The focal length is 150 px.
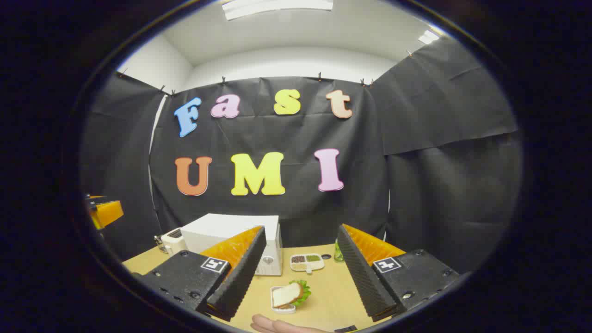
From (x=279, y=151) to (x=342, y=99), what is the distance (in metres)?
0.644

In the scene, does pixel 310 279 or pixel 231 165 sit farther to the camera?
pixel 231 165

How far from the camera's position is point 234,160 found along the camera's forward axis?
89.6 centimetres

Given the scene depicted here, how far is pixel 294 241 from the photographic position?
847mm

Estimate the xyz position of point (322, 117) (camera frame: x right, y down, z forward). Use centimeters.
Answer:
(16.8, -40.0, 93.3)

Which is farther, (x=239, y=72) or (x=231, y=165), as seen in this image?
(x=239, y=72)

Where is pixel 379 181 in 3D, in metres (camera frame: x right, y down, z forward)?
(0.564, 0.093, 0.901)

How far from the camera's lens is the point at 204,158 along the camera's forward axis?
0.852 meters

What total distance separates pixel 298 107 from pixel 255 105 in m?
0.304

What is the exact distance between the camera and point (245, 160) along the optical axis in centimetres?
90.4

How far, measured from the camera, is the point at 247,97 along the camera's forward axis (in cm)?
92.1

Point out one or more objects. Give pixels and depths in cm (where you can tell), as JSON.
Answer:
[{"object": "microwave oven", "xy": [210, 229], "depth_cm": 49.3}, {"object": "white appliance", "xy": [172, 241]}]

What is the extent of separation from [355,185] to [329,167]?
0.225 m

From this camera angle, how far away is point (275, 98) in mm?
931

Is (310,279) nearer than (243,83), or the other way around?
(310,279)

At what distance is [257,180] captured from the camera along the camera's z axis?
0.893 metres

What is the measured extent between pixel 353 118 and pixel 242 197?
0.960 metres

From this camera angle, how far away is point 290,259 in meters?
0.614
